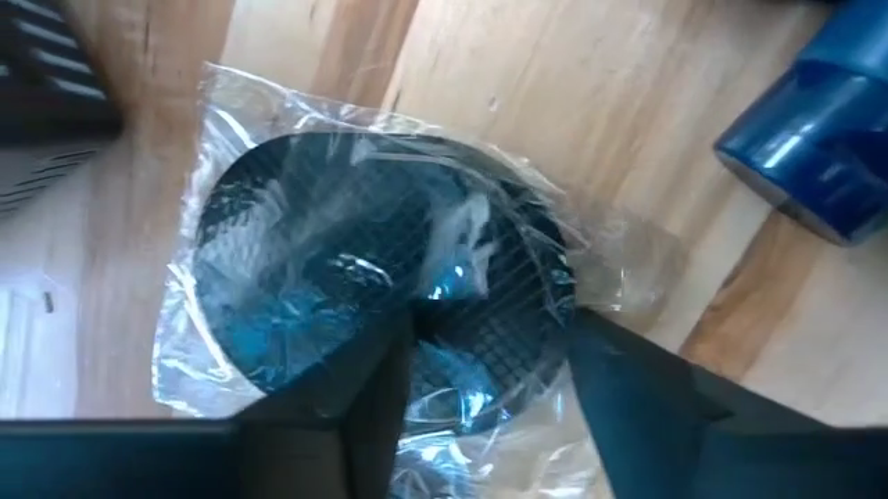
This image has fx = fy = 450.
To grasp the wrapped black disc located at [376, 264], the jaws have to slide left.
To point straight at the wrapped black disc located at [376, 264], the robot's hand shifts in its camera picture up.
